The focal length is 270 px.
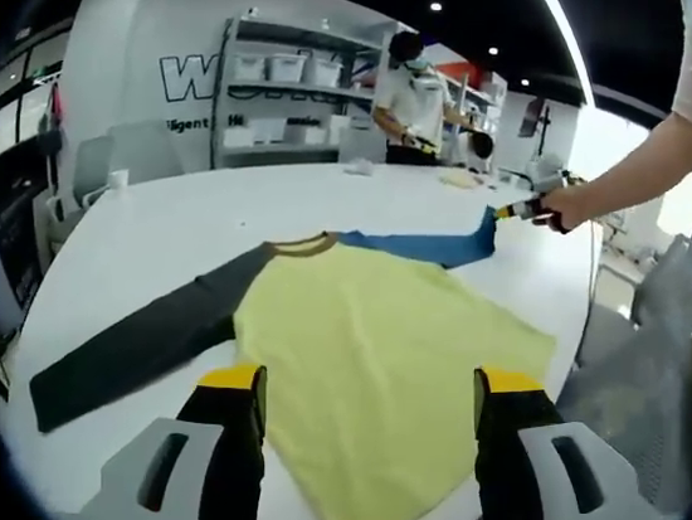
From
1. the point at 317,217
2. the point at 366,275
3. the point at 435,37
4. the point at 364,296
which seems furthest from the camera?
the point at 435,37

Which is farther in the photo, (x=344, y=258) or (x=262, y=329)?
(x=344, y=258)

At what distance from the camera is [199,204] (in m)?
0.611

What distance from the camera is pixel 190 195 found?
2.179 feet

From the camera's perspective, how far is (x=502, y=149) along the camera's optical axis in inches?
167.57

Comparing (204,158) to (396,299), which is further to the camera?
(204,158)

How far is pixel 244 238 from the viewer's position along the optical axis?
474 millimetres

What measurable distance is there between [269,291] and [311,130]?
2305 mm

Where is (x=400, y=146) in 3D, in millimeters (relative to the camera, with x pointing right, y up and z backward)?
(342, 729, -1586)

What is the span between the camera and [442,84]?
4.173ft

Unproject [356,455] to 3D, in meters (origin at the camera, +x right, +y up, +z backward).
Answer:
(0.004, -0.157, -0.173)

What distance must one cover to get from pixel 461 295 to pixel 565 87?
19.250 feet

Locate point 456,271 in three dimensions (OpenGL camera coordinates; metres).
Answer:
(0.197, -0.021, -0.452)

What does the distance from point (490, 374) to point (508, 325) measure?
0.961 ft

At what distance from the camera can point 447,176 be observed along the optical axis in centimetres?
127.0

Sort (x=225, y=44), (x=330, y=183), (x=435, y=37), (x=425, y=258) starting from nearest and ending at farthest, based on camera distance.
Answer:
(x=425, y=258) < (x=330, y=183) < (x=225, y=44) < (x=435, y=37)

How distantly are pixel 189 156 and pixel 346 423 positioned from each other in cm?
269.6

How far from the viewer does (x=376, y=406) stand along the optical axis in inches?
8.54

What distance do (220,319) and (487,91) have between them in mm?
5468

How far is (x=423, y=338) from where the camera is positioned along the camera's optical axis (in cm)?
30.0

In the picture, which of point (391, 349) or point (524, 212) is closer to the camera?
point (391, 349)

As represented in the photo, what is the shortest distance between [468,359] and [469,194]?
962 mm

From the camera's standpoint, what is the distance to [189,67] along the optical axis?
1.668 meters
